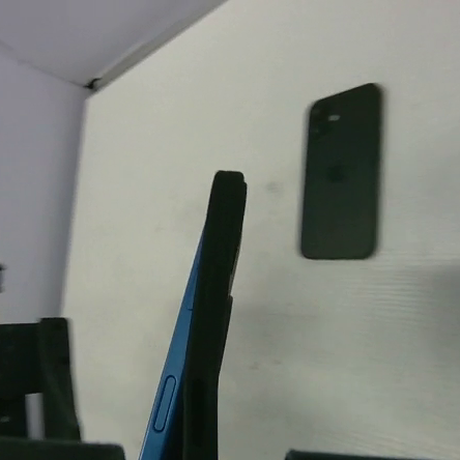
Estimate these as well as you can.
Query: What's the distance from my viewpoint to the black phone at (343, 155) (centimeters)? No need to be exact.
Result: 31 cm
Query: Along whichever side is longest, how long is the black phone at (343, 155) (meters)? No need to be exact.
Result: 0.13 m
